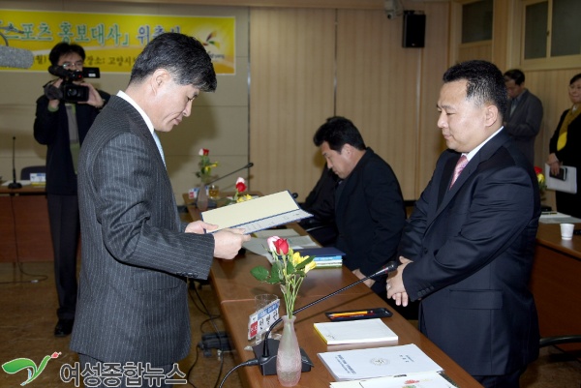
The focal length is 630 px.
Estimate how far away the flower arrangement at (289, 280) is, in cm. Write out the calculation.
Opposite edges: (315, 262), (286, 315)
Real span parallel to the image plane ≈ 17.2 cm
Span in the image = √((315 - 286)² + (315 - 262)²) = 60 px
Depth = focal length × real span / span in the image = 630 × 17.2 / 60 = 180.6 cm
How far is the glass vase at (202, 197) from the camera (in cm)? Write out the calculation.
Opposite edges: (202, 184), (202, 211)
Real span parallel to the image plane ≈ 19.7 cm
Span in the image = 211 - 184 = 27 px
Depth = focal length × real span / span in the image = 630 × 19.7 / 27 = 459.7 cm
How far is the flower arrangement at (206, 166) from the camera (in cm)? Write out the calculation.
Opposite edges: (208, 149), (203, 183)
Real span parallel to the image plane ≈ 25.3 cm
Span in the image = √((208 - 203)² + (183 - 149)²) = 34 px
Depth = focal length × real span / span in the image = 630 × 25.3 / 34 = 468.8 cm
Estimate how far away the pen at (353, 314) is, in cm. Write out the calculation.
Opposite edges: (327, 315), (373, 311)
Real span parallel to the image plane ≈ 16.0 cm
Span in the image = √((373 - 327)² + (315 - 311)²) = 46 px
Depth = focal length × real span / span in the image = 630 × 16.0 / 46 = 219.1 cm
